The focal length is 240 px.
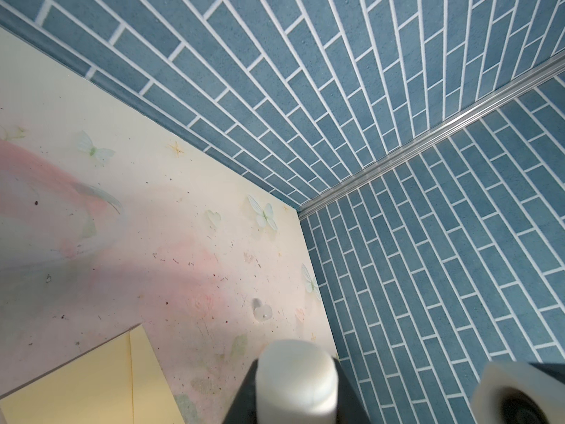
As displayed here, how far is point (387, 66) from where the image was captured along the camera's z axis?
0.496 m

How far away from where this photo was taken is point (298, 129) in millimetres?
578

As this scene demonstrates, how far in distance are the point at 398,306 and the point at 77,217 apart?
69.7 cm

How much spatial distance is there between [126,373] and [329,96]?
0.542m

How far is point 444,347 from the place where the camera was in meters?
0.547

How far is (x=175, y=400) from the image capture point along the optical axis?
10.34 inches

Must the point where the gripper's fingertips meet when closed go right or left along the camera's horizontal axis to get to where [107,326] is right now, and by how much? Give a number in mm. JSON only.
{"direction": "left", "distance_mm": 186}

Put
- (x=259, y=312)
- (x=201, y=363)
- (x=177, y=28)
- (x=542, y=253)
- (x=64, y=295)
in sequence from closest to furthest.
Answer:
(x=64, y=295) < (x=201, y=363) < (x=177, y=28) < (x=259, y=312) < (x=542, y=253)

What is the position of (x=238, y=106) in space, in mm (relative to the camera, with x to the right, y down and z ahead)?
(-86, -193, 492)

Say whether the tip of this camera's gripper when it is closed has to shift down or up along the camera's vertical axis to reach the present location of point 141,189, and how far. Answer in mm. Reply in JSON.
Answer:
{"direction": "up", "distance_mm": 87}

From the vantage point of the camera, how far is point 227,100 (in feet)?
1.577

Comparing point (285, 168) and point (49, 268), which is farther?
point (285, 168)

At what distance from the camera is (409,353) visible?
583 mm

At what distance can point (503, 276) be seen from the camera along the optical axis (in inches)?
20.63

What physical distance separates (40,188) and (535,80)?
985mm

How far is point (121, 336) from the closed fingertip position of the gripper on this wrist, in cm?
24.8

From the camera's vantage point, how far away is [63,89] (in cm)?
33.8

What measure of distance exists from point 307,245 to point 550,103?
727mm

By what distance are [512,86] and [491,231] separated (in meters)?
0.356

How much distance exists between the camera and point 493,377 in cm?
9.7

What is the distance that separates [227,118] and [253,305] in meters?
0.354

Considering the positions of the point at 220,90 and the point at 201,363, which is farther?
the point at 220,90

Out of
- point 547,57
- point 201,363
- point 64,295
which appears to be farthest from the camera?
point 547,57

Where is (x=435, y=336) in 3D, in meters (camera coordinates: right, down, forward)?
(0.392, 0.296, 0.563)

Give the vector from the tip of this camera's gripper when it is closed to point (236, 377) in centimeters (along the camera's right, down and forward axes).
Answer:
(-7.1, 17.1, 25.0)

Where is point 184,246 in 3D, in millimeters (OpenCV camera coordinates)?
(-151, 51, 375)

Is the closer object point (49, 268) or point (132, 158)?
point (49, 268)
